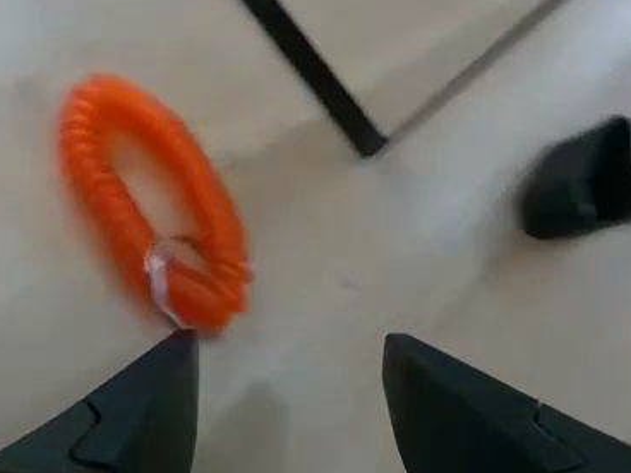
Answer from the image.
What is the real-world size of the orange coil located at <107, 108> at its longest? Around 6.4 centimeters, longest side.
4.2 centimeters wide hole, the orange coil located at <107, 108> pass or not Yes
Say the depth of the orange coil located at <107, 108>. It's 12.7 centimeters away.
